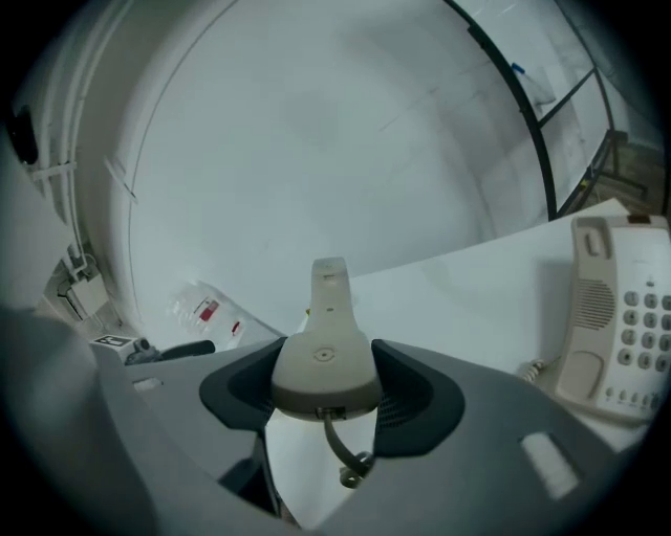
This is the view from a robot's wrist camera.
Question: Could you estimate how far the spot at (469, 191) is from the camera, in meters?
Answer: 0.520 m

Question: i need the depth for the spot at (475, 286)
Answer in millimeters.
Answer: 217 mm

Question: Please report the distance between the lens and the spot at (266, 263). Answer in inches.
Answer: 30.8 in

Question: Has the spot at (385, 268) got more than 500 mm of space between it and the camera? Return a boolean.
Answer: True

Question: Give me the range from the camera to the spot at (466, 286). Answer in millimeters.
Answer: 232 mm

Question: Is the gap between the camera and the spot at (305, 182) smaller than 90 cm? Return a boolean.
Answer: True

